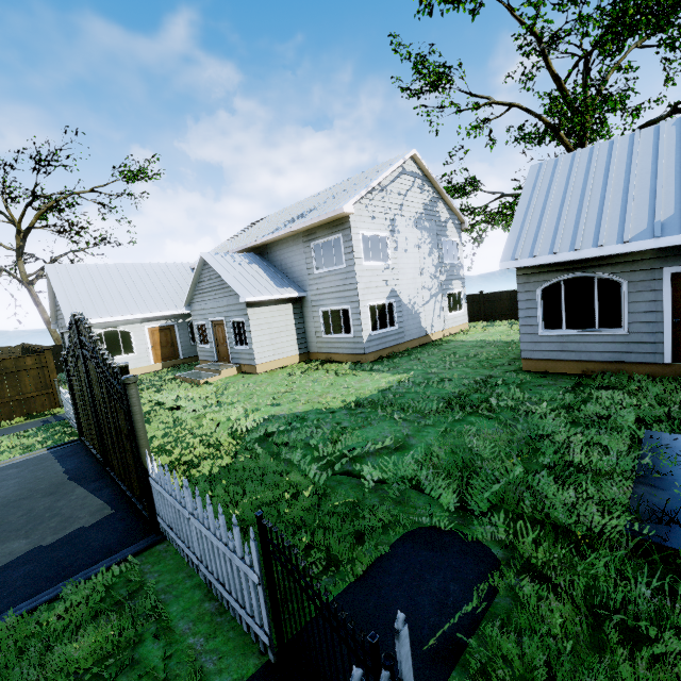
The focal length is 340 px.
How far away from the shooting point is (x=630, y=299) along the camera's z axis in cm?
835

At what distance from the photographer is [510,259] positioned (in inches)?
382

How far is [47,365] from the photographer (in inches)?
511

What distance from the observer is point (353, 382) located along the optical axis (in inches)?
460

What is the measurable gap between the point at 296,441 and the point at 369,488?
2294 millimetres

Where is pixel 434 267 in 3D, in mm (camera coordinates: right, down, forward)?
(5121, -3964, 18516)

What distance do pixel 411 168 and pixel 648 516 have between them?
1680 cm

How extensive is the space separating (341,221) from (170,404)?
9.54 meters

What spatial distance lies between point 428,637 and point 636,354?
29.0ft

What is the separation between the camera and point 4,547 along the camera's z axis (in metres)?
5.23

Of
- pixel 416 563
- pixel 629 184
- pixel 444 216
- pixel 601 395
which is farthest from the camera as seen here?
pixel 444 216

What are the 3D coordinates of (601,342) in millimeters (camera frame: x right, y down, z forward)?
(6833, 42, 8906)

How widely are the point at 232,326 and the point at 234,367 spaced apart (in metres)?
1.95

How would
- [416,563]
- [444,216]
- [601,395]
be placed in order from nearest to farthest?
[416,563] < [601,395] < [444,216]

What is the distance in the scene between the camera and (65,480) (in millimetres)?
7312

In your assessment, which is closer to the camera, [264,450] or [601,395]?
[264,450]

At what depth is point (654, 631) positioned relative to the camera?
8.95ft

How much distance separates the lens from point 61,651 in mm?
3250

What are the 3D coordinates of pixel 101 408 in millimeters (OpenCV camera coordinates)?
(-4656, 1317, 6637)

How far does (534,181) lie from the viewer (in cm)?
1123

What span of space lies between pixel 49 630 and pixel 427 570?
410 cm

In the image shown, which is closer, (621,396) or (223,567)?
(223,567)

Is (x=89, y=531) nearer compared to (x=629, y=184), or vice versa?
(x=89, y=531)
